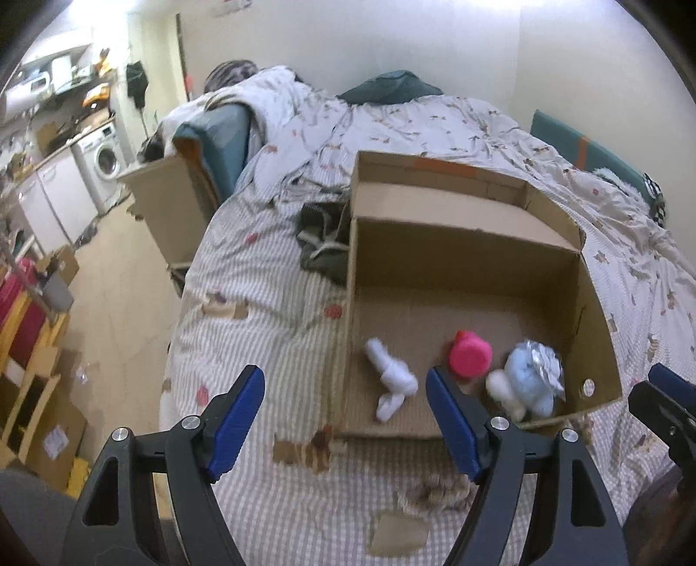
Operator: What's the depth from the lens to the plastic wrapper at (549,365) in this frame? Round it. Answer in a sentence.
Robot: The distance between the lens and the plastic wrapper at (549,365) is 21 cm.
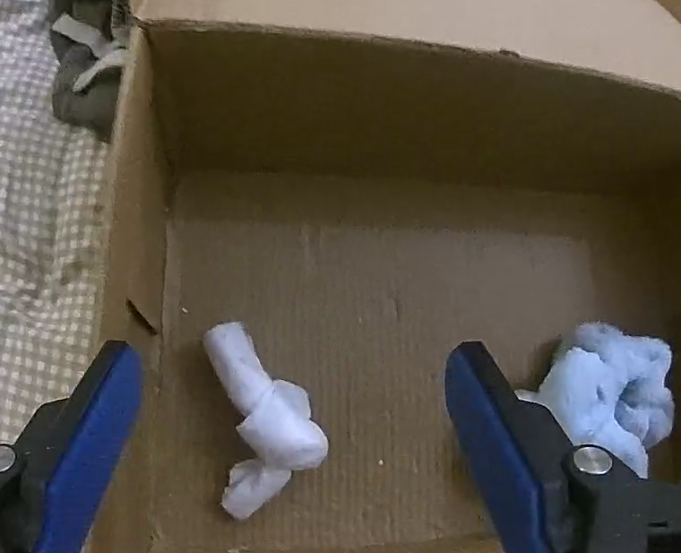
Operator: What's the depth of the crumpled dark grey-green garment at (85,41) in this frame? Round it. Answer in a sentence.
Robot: The distance between the lens and the crumpled dark grey-green garment at (85,41) is 30 cm.
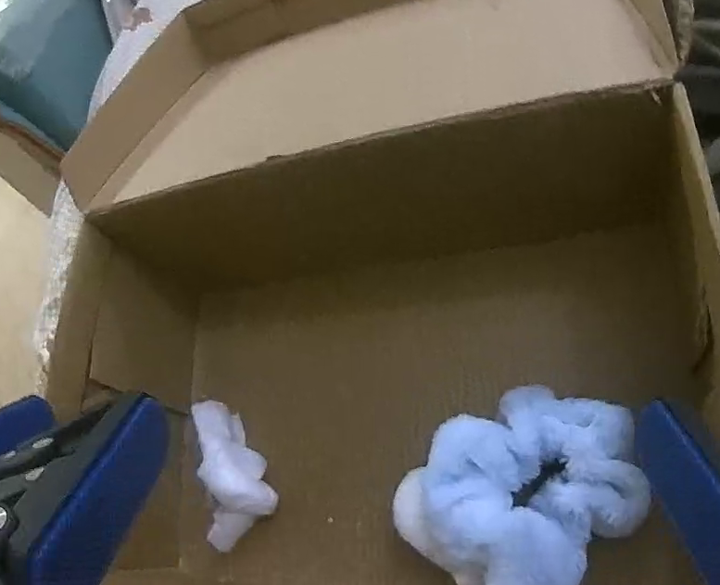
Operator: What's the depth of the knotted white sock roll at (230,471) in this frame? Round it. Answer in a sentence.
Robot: The distance between the lens and the knotted white sock roll at (230,471) is 27 cm.
